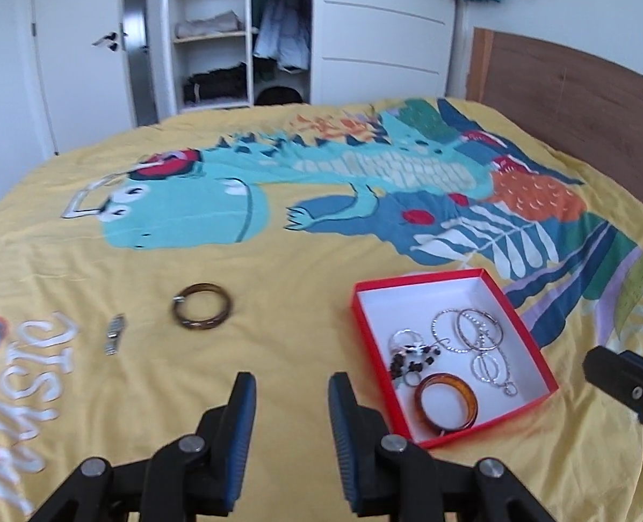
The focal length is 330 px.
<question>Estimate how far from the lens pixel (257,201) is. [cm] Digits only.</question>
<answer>60</answer>
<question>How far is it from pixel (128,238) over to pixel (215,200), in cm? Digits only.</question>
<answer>18</answer>
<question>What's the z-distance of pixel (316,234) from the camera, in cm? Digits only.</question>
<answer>53</answer>
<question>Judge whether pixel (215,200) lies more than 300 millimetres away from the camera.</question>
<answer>yes</answer>
